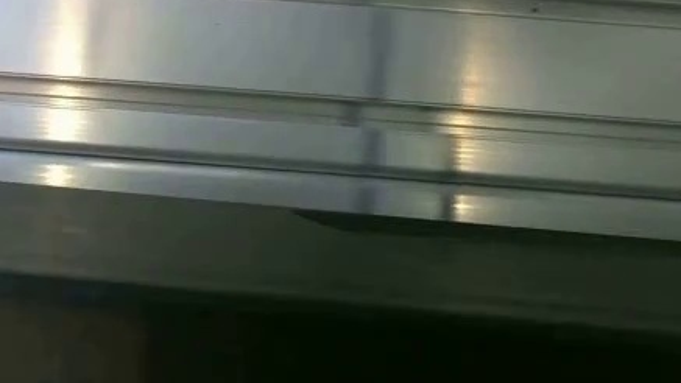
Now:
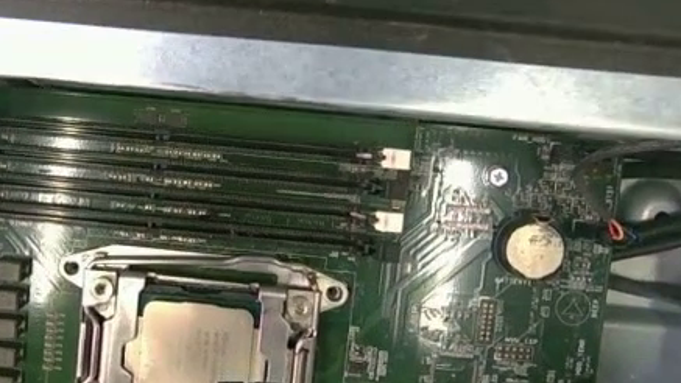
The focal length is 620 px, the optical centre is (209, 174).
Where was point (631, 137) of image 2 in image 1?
out of view
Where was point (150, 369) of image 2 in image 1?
out of view
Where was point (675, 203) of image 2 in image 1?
out of view
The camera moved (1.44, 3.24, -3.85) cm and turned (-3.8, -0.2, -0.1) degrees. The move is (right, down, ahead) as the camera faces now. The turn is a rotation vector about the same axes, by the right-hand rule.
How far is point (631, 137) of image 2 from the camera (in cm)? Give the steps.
Match in image 1: out of view, so can't triangulate
Depth ≈ 7.0 cm
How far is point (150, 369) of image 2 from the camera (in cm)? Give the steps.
Match in image 1: out of view, so can't triangulate
Depth ≈ 21.8 cm
